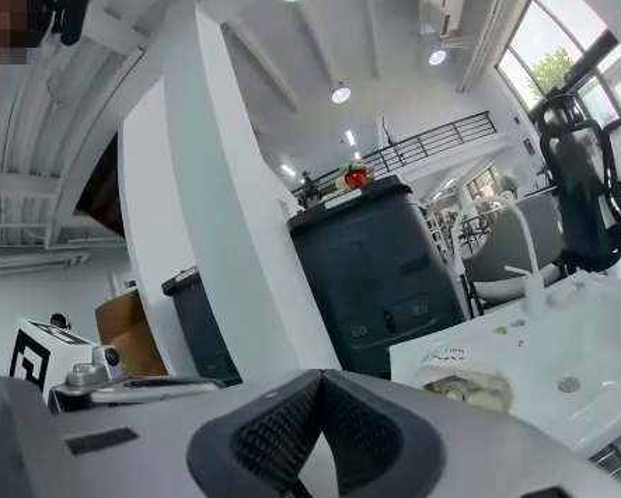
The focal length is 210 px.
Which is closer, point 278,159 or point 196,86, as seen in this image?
point 196,86

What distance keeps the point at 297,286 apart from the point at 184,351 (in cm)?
97.0

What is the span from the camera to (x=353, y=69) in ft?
14.95

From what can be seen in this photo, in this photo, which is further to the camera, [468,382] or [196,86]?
[196,86]

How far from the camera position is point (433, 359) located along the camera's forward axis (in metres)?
0.35

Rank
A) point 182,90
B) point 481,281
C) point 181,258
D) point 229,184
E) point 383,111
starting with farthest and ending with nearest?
point 383,111, point 181,258, point 481,281, point 182,90, point 229,184

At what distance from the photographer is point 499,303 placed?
27.88 inches

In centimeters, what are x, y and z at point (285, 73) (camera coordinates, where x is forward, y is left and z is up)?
(459.0, 69.9, 446.8)

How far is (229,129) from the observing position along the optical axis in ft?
2.00

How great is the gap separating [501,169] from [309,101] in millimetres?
5564

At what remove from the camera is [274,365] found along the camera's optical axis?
1.650ft

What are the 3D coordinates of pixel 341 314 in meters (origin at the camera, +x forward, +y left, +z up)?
(0.749, -0.113, -0.243)

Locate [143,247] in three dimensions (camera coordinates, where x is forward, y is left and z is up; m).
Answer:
(1.134, 1.030, 0.023)

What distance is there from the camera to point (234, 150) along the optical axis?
59.8cm

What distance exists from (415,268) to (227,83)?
40.59 inches

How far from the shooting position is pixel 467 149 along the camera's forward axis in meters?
4.64

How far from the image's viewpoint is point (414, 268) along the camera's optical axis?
0.69 metres

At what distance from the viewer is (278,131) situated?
5.84 m

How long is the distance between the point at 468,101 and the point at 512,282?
680.0 centimetres

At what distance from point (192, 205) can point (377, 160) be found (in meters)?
6.32

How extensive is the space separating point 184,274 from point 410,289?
956mm

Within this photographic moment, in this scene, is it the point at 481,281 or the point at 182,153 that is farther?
the point at 481,281

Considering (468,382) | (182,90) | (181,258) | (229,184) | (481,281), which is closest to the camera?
(468,382)
